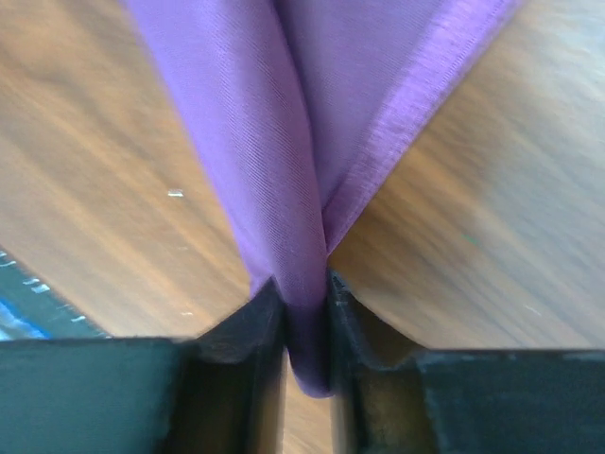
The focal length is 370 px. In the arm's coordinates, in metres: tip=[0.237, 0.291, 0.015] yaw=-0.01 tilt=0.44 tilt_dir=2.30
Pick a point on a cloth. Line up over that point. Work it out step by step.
Cloth: at (303, 96)
Where the gripper would land: (312, 266)
Offset right in the picture ≈ -0.001 m
Offset up in the picture ≈ 0.070 m
Picture right, in the arm's axes = (cos(yaw), sin(yaw)) = (cos(-0.01), sin(-0.01)) = (1.000, -0.010)
Picture up, in the arm's axes = (-sin(yaw), cos(yaw)) = (0.010, 1.000)
Move = offset right * picture right + offset up * picture up = -0.001 * (1.000, -0.010) + 0.070 * (0.010, 1.000) = (0.000, 0.070) m
Goal = tip + move = (0.237, 0.291) + (0.000, 0.070) = (0.237, 0.361) m
Distance to move = sqrt(0.000^2 + 0.070^2) = 0.070 m
Lined up before moving (within 0.02 m)? 0.070 >= 0.02, so no
